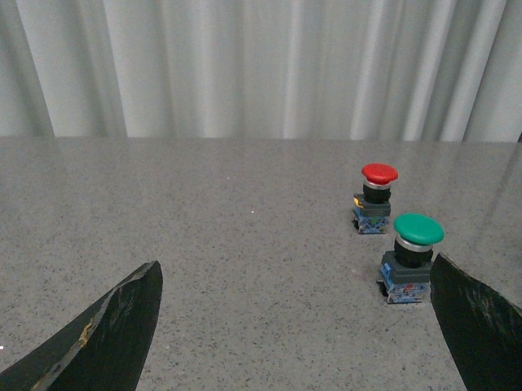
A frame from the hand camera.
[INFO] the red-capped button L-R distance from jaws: 11.8 centimeters to the right
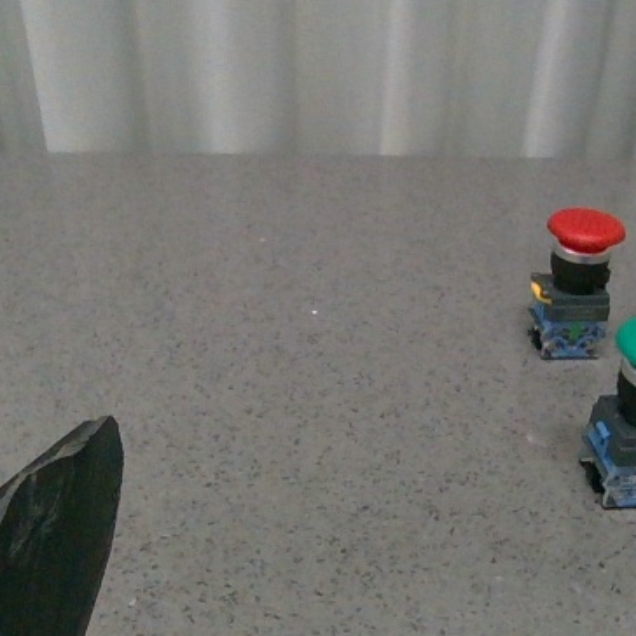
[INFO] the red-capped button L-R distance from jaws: 11.7 centimeters to the right
